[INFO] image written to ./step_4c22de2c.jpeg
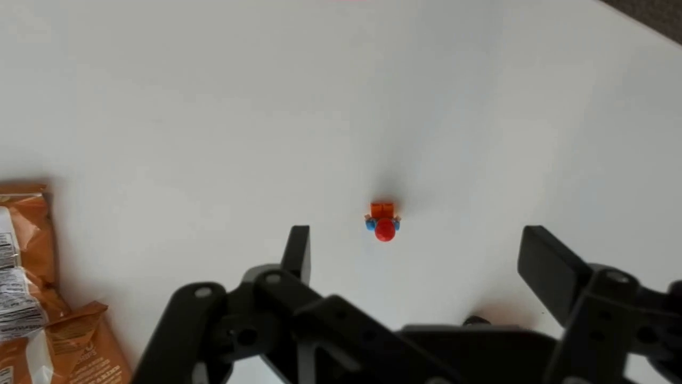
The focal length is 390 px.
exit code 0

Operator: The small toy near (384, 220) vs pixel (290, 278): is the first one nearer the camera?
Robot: no
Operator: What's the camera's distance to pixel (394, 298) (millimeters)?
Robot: roughly 287 millimetres
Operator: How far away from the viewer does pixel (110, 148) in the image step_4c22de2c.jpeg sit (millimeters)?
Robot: roughly 265 millimetres
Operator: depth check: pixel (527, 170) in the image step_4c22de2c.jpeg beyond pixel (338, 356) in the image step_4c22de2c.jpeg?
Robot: yes
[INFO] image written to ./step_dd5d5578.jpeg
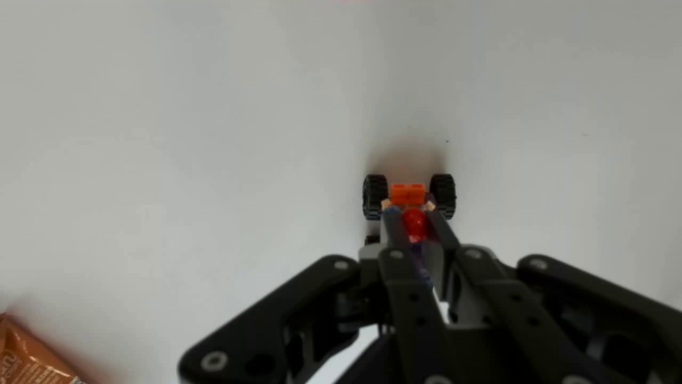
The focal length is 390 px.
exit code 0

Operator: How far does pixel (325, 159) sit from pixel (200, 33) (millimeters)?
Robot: roughly 98 millimetres
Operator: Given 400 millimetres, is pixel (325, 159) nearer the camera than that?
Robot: yes
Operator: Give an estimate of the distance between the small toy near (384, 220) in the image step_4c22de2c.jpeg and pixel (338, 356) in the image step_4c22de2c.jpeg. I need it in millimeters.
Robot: roughly 156 millimetres
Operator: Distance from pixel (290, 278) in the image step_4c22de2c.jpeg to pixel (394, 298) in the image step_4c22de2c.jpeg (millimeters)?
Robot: roughly 187 millimetres
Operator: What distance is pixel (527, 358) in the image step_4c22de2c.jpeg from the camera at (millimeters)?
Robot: roughly 86 millimetres
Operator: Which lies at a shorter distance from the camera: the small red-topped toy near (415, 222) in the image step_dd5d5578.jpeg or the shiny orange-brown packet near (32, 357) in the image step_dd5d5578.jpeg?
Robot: the small red-topped toy
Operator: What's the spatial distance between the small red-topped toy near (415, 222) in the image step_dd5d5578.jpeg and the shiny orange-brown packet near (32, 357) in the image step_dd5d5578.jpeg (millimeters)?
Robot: roughly 305 millimetres
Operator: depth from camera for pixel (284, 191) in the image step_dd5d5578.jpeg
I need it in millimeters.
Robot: roughly 248 millimetres
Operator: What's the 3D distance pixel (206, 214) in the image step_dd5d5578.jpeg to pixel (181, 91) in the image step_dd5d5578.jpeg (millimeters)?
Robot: roughly 79 millimetres
